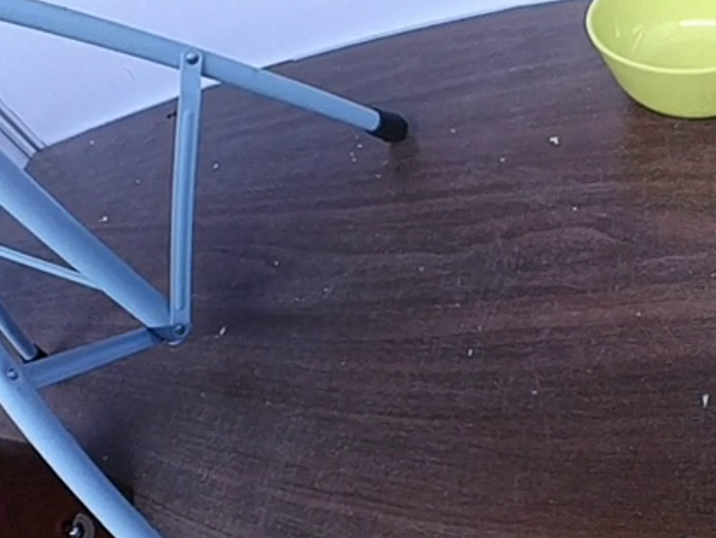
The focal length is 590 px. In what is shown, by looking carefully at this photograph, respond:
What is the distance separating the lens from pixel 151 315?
302 millimetres

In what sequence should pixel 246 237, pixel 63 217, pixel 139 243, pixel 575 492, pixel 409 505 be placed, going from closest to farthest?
1. pixel 575 492
2. pixel 409 505
3. pixel 63 217
4. pixel 246 237
5. pixel 139 243

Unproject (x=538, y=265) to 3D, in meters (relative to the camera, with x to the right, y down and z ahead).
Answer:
(0.086, -0.002, 0.271)

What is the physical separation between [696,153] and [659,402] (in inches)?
5.41

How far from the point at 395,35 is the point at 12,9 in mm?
332

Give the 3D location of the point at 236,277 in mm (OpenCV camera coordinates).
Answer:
(-79, 6, 375)

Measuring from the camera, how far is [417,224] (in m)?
0.325

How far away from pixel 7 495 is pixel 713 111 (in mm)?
400

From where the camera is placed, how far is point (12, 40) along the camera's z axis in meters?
0.654

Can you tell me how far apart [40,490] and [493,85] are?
361 mm

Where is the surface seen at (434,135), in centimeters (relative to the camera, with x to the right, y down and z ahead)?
(4.8, -8.5, 36.5)

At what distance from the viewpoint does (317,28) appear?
52.7 centimetres

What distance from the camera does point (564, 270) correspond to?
10.35 inches

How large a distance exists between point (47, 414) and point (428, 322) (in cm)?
17.6

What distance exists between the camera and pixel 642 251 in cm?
24.7

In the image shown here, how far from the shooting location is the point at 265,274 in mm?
361

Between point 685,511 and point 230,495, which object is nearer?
point 685,511

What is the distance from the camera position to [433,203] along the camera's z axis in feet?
1.081

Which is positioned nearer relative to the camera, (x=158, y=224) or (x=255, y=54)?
(x=158, y=224)

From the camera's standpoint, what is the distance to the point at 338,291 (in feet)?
1.062

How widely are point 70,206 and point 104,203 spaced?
0.260ft

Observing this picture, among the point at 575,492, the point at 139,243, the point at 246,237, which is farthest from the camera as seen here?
the point at 139,243

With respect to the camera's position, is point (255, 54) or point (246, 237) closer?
point (246, 237)
